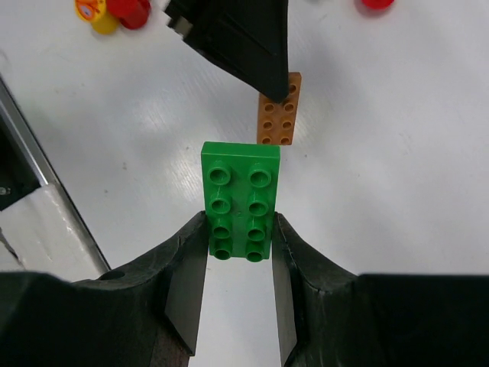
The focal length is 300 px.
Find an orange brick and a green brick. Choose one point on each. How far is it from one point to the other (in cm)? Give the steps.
Orange brick: at (279, 118), depth ≈ 24.3 cm
Green brick: at (240, 200), depth ≈ 13.0 cm
Difference in the image plane ≈ 6.5 cm
Depth difference = 24.3 - 13.0 = 11.3 cm
Distance = √(difference in the image plane² + depth difference²) = √(6.5² + 11.3²) = 13.0 cm
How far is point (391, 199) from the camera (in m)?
0.342
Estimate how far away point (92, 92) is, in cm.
37.7
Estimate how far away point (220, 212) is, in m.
0.131
